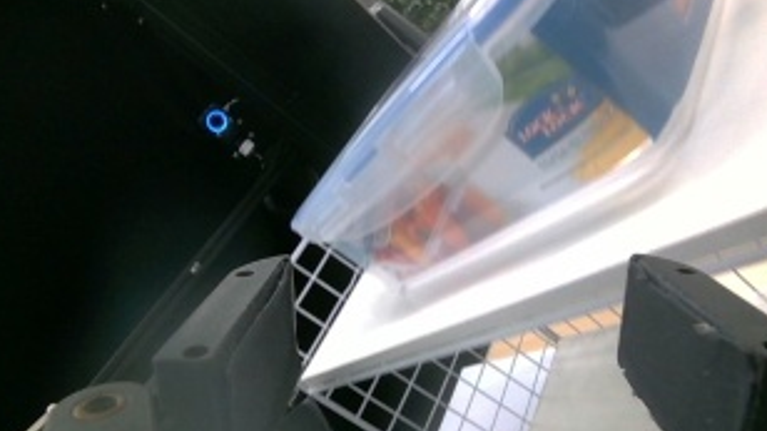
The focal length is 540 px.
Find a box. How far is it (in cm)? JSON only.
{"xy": [516, 123], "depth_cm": 16.3}
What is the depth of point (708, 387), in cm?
7.5
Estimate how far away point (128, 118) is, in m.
1.39
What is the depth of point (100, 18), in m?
1.40
